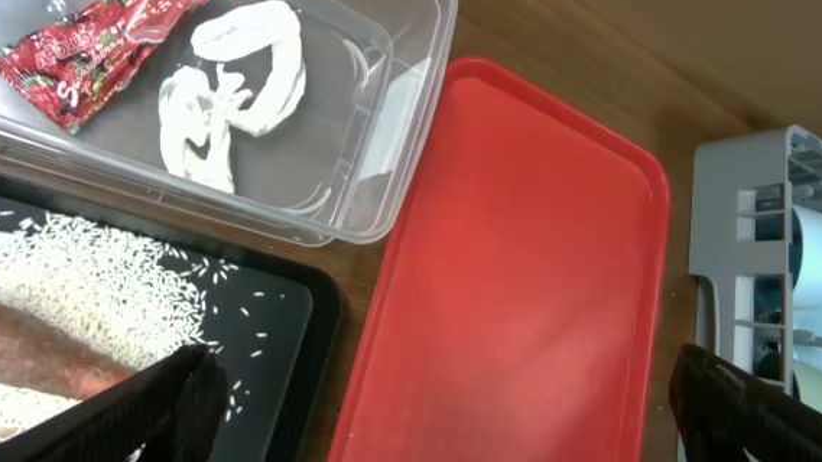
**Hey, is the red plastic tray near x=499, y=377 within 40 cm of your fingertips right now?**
Yes

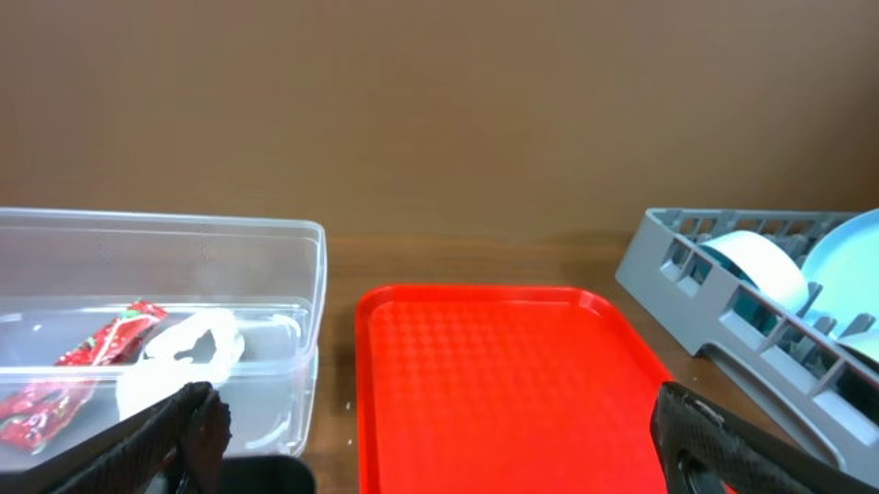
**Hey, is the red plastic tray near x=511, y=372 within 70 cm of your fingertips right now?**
Yes

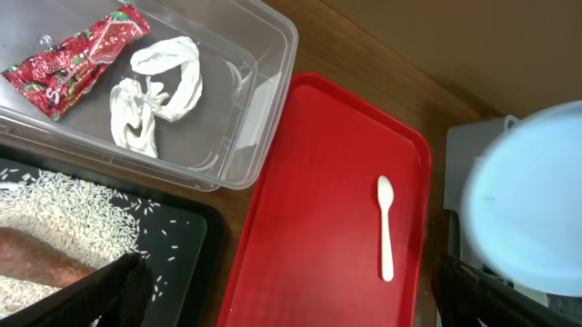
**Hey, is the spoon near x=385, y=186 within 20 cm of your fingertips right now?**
No

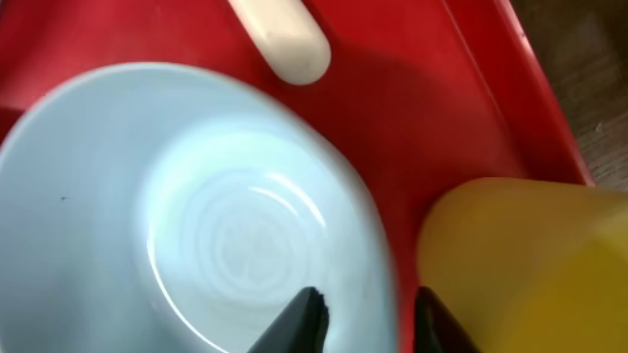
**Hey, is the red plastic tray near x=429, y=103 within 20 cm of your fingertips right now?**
Yes

